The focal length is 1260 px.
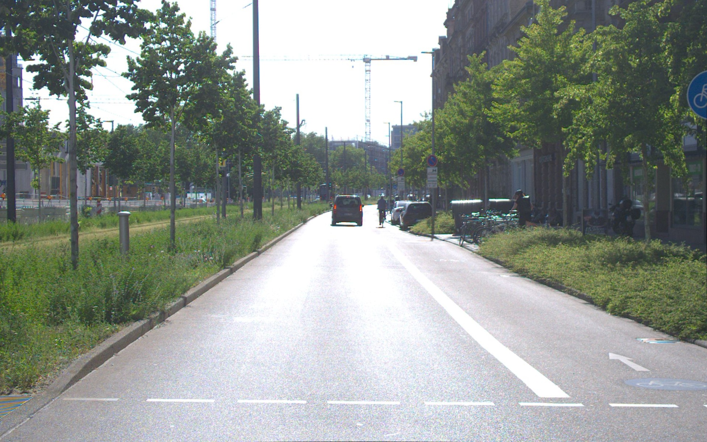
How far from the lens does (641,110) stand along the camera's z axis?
25600 mm

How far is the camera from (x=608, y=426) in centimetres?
881

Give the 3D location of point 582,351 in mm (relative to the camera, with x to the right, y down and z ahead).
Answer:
(2456, 1425, 13411)

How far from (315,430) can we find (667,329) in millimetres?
8470

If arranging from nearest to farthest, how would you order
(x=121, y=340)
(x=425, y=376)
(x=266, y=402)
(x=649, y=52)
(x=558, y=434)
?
(x=558, y=434), (x=266, y=402), (x=425, y=376), (x=121, y=340), (x=649, y=52)

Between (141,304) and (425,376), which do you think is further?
(141,304)

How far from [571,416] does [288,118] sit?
48.1 m

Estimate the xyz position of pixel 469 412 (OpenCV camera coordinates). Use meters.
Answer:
(0.87, 1.43, 9.25)

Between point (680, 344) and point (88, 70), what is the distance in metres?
8.27

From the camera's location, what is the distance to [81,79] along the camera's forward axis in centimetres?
1649

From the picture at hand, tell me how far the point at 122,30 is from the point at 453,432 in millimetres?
9199

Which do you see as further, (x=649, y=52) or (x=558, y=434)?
(x=649, y=52)

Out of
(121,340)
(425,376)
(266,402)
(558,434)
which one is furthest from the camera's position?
(121,340)

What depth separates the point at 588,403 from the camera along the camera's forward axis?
32.2ft

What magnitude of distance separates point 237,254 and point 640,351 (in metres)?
13.7

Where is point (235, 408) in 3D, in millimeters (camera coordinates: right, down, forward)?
(-853, 1408, 9322)

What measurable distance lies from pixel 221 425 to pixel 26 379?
2259 millimetres

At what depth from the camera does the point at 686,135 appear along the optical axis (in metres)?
26.8

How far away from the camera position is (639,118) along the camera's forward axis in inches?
1008

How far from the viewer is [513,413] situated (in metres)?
9.28

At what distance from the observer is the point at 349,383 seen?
10641 mm

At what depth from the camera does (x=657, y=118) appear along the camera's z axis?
25.8 meters

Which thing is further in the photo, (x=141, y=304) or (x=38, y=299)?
(x=141, y=304)
